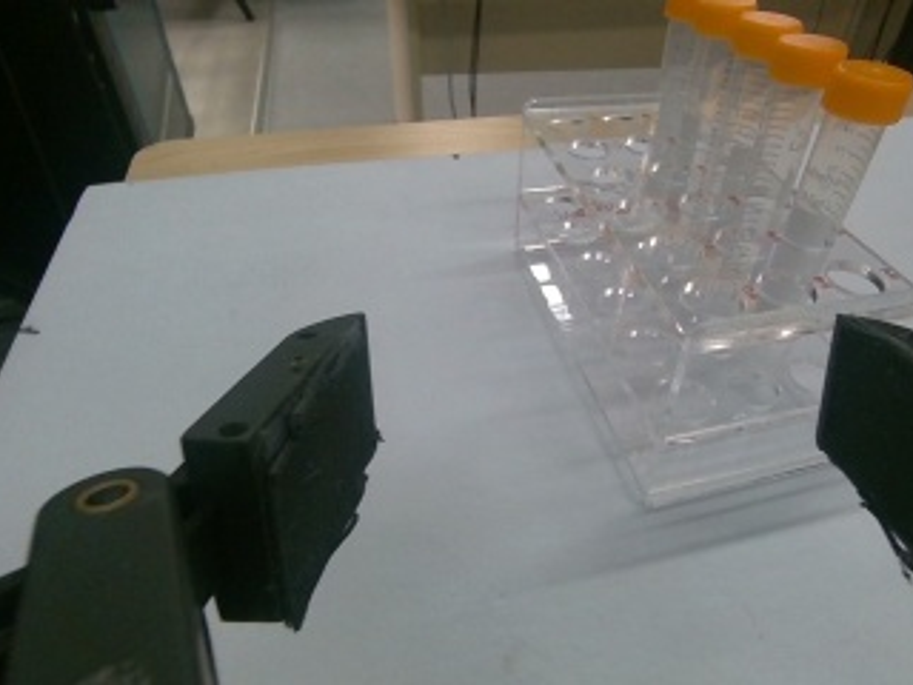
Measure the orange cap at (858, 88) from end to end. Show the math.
Physical size ~ 2.0 cm
Endpoints: (830, 79), (906, 104)
Apparent size = sqrt((906 - 830)**2 + (104 - 79)**2) = 80 px
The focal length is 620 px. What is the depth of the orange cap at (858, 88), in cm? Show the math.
Depth = focal length * physical size / apparent size = 620 * 2.0 / 80 = 15.5 cm
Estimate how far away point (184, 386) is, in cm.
22.7
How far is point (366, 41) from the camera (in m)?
2.68
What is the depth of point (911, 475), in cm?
8.2
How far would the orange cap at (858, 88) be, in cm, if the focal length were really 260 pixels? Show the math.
Depth = focal length * physical size / apparent size = 260 * 2.0 / 80 = 6.5 cm
